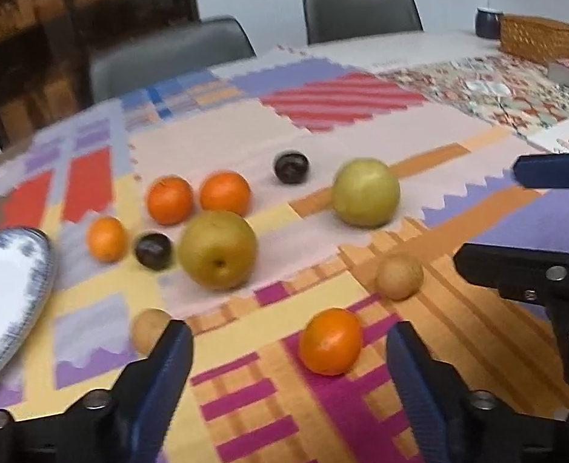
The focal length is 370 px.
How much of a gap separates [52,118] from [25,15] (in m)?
0.426

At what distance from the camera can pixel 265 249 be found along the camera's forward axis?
10.12 inches

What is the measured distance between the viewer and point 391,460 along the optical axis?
0.450 feet

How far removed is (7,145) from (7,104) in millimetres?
157

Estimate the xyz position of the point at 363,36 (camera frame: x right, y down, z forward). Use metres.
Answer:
(0.222, -0.553, 0.941)

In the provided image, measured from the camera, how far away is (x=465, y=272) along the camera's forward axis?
0.425ft

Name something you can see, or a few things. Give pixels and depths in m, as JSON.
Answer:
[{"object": "brown pear", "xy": [218, 249], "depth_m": 0.206}, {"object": "green pear", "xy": [365, 191], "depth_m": 0.242}, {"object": "wicker basket", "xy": [539, 36], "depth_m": 0.580}, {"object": "patchwork tablecloth", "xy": [294, 457], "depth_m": 0.145}]

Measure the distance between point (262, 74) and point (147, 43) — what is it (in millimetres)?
298

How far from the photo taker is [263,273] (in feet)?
0.782

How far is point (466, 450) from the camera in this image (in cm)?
6.0

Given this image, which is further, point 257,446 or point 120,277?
point 120,277

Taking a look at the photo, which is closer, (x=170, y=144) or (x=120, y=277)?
(x=120, y=277)

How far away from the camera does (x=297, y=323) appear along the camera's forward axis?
0.205m

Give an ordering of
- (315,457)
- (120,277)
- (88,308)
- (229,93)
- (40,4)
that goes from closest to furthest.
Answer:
(315,457)
(88,308)
(120,277)
(229,93)
(40,4)

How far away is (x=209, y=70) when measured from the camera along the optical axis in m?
0.719

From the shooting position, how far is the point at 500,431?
6.0cm

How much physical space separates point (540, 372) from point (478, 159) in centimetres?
22.5

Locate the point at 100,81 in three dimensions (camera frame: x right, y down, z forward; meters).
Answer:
(-0.385, -0.313, 0.668)
